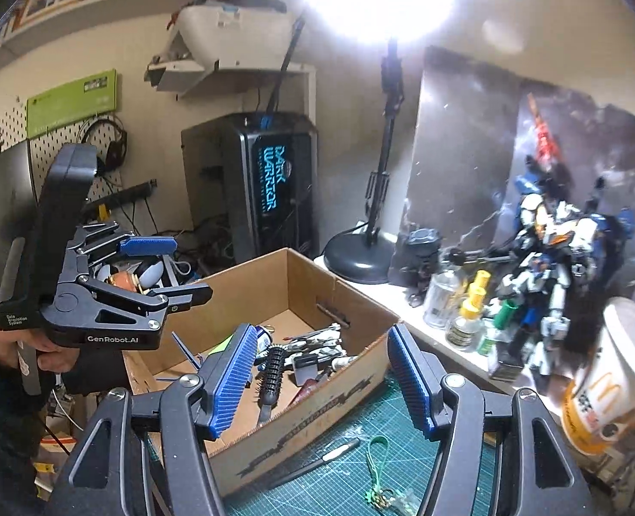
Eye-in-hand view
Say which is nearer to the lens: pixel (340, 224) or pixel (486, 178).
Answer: From the camera's viewpoint, the closer of pixel (340, 224) and pixel (486, 178) is pixel (486, 178).
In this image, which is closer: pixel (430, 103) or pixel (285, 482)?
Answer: Comparing pixel (430, 103) and pixel (285, 482), the smaller distance from the camera belongs to pixel (285, 482).
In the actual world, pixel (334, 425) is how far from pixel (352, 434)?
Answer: Straight-line distance, pixel (334, 425) to pixel (352, 434): 1.2 in.
